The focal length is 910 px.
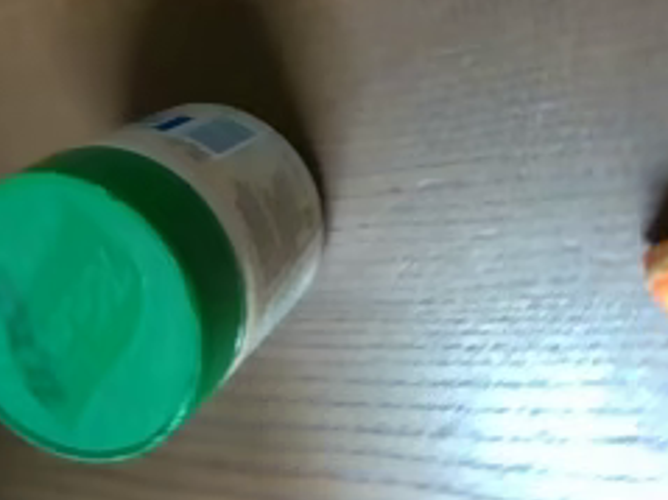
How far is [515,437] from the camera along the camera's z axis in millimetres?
259

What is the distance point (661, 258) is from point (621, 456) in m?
0.067

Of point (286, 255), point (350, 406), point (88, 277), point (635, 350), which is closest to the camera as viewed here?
point (88, 277)

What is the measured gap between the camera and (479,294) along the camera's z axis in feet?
0.816

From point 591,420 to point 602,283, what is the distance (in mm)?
38

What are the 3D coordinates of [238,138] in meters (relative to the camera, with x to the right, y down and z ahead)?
(-0.024, -0.028, 0.224)

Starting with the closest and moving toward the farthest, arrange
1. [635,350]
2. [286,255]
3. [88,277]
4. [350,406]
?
1. [88,277]
2. [286,255]
3. [635,350]
4. [350,406]

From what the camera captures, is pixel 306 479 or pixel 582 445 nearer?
pixel 582 445

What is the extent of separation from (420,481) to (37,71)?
0.546 feet

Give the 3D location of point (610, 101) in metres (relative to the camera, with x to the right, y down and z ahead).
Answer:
(0.066, -0.036, 0.224)

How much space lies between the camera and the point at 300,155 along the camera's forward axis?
251mm

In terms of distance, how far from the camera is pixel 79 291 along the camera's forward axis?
0.606 ft

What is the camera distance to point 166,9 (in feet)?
0.817

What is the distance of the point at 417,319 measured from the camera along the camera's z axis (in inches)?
10.10

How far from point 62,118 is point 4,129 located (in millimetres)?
23

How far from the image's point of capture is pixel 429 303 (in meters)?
0.254

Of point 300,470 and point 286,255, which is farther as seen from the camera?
point 300,470

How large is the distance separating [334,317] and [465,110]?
7.0 centimetres

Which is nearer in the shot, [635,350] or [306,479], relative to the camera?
[635,350]

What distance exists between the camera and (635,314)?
239 mm

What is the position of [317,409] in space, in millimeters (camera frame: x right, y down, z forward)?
(-6, 46, 274)

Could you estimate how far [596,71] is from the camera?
223 mm

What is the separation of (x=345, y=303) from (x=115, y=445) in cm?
8.8
